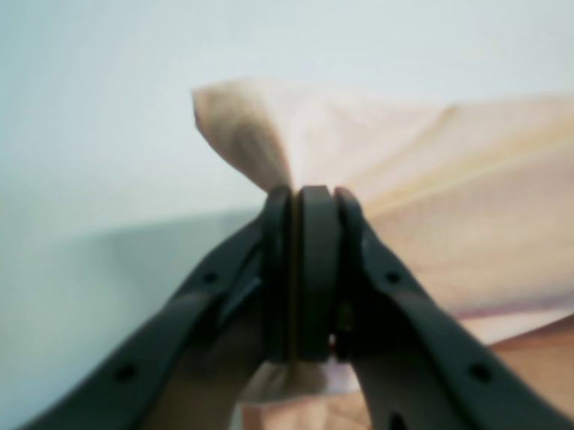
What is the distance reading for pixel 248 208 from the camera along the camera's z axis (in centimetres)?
22.3

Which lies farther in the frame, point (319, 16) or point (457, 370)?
point (319, 16)

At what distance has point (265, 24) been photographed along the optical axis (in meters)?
0.266

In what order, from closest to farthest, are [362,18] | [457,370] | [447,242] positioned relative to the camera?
[457,370], [447,242], [362,18]

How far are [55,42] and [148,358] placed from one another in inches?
11.97

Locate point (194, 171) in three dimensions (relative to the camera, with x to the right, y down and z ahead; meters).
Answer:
(-0.052, -0.024, 0.238)

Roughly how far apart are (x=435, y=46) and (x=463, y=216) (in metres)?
0.116

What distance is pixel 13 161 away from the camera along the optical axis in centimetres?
26.6

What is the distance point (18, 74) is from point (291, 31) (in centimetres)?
18.9

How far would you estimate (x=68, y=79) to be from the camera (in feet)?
0.921

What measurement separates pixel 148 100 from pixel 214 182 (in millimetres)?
75

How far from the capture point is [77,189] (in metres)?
0.250

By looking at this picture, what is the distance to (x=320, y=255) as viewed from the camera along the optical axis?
0.298 feet

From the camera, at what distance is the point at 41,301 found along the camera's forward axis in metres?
0.230

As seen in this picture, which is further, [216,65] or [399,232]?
[216,65]

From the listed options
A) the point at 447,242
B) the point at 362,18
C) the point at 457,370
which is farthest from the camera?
the point at 362,18

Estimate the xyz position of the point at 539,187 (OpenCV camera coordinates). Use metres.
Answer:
(0.116, -0.012, 0.182)

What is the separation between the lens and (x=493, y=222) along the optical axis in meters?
0.179

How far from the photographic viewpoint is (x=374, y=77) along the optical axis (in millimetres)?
239

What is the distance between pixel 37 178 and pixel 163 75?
0.328 ft

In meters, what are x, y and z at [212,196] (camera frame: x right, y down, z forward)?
(-0.041, -0.010, 0.230)

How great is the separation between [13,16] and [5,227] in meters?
0.169

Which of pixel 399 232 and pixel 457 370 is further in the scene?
pixel 399 232
